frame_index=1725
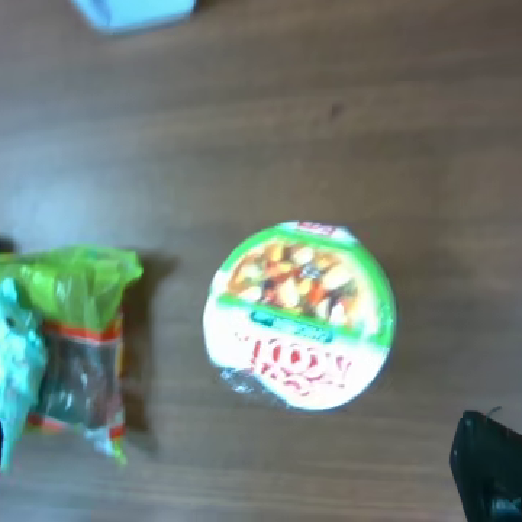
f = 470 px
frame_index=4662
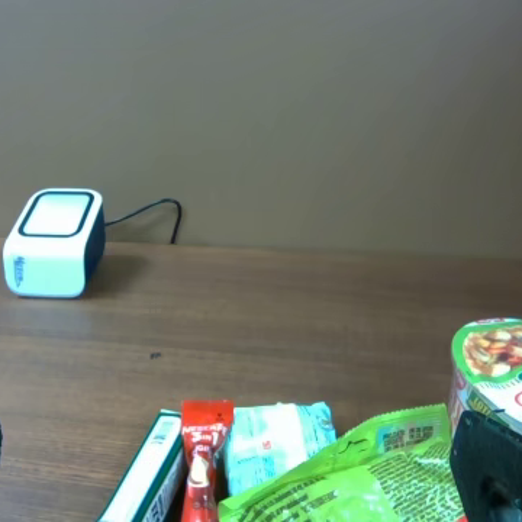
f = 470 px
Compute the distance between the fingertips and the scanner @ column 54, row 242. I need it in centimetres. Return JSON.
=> {"value_cm": 44.3}
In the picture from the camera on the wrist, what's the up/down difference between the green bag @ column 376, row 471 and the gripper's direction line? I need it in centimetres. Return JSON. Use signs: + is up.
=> {"up_cm": -12.3}
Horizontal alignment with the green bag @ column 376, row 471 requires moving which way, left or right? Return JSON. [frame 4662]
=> {"value": "right"}
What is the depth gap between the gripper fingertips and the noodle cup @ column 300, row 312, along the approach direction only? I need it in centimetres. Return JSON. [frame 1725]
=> {"value_cm": 13.3}
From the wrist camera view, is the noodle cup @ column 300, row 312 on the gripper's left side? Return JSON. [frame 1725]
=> {"value": false}
